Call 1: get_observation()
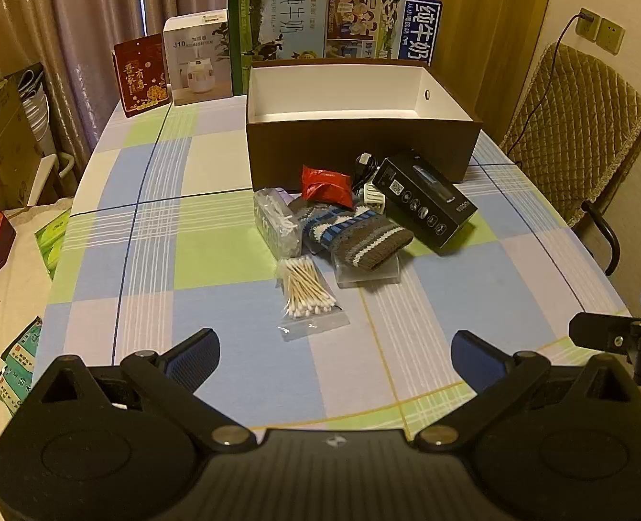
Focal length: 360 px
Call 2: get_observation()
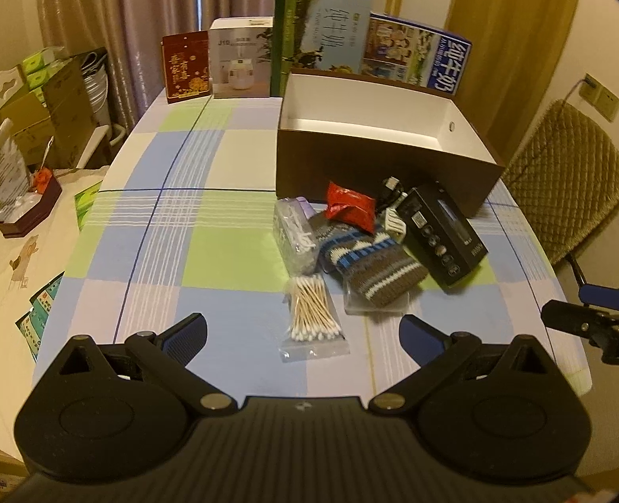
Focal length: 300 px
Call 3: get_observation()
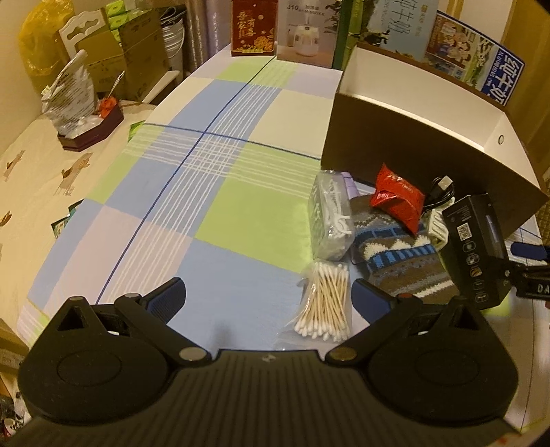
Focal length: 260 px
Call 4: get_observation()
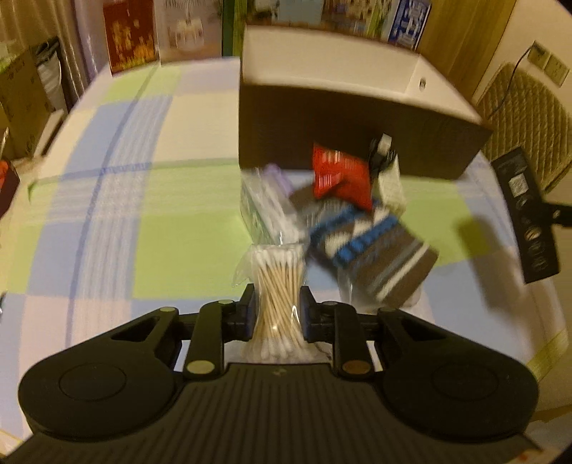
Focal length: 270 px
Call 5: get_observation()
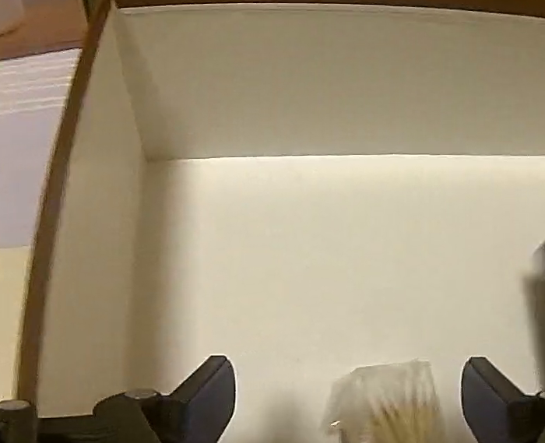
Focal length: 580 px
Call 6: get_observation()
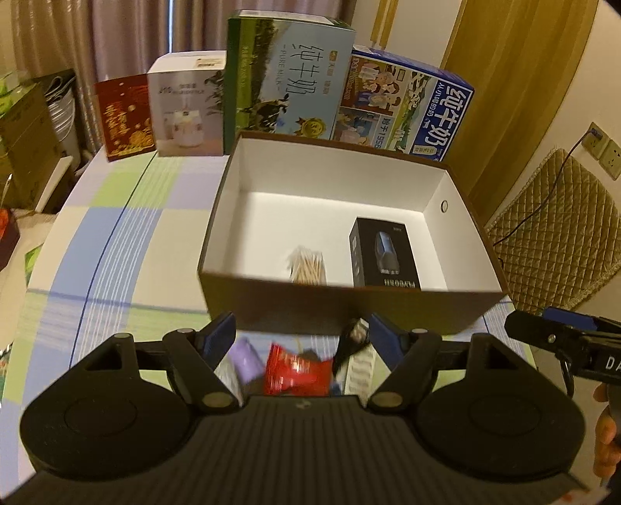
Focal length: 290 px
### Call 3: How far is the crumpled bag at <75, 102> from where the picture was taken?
about 0.747 metres

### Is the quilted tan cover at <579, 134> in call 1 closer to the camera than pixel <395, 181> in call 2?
nope

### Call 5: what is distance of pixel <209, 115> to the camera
about 0.286 metres

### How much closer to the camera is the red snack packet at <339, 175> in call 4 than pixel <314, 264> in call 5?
0.058 metres

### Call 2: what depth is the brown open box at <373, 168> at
about 0.387 metres

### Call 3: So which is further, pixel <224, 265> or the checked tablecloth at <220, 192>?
the checked tablecloth at <220, 192>

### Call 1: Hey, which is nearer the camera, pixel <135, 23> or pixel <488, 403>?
pixel <488, 403>

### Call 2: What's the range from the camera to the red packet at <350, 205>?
about 0.339 metres

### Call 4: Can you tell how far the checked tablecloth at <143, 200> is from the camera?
about 0.279 metres

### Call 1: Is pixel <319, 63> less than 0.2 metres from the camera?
nope

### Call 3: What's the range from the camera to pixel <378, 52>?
about 0.369 metres

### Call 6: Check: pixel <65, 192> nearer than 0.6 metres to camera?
nope

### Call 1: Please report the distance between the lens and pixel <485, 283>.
about 0.425 metres

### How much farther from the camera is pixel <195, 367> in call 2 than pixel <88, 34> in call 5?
0.070 metres

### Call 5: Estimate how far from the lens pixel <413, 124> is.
about 0.296 metres

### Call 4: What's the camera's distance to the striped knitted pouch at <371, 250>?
about 0.212 metres

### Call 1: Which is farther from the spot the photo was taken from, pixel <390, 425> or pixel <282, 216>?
pixel <282, 216>

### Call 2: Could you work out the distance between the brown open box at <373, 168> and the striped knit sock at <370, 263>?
about 0.145 metres

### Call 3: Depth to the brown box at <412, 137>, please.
about 0.246 metres

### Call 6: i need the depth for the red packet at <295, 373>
about 0.238 metres

